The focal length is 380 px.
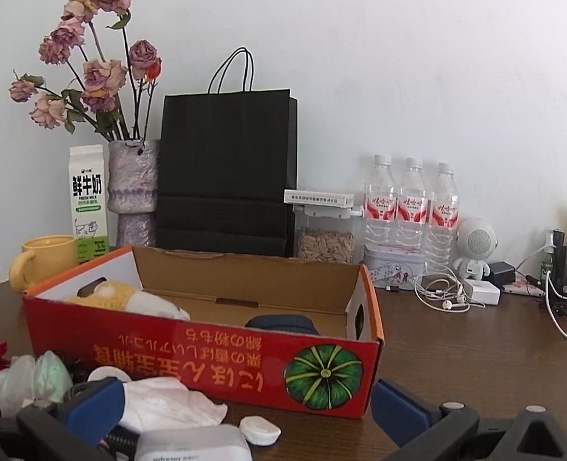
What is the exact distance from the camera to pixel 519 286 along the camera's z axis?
656 millimetres

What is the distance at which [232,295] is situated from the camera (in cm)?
50.9

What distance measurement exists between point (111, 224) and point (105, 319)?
1.783ft

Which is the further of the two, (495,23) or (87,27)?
(87,27)

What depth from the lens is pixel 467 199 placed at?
28.03 inches

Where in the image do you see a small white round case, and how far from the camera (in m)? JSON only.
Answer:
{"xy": [260, 431], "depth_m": 0.235}

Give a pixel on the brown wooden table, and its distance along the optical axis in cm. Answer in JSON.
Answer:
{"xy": [479, 347], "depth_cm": 41.2}

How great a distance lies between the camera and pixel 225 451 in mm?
173

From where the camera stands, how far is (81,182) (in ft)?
2.176

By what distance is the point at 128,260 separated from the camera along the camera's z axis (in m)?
0.505

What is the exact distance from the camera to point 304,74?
0.734 m

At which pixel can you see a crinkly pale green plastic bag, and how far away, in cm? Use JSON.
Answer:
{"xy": [37, 380], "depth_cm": 20.6}

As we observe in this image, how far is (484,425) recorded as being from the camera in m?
0.075

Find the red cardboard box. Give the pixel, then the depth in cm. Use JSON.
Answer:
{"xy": [198, 362], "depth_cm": 28.0}

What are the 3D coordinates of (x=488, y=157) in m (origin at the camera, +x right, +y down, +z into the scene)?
(0.417, -0.163, 0.691)

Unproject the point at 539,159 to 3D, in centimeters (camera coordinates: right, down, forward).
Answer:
(54.2, -17.3, 66.8)

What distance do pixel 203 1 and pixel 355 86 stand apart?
1.280ft

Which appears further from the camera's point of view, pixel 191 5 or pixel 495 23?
pixel 191 5

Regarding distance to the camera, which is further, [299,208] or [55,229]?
[55,229]

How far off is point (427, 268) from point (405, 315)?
0.207 meters

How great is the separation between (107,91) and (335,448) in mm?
653
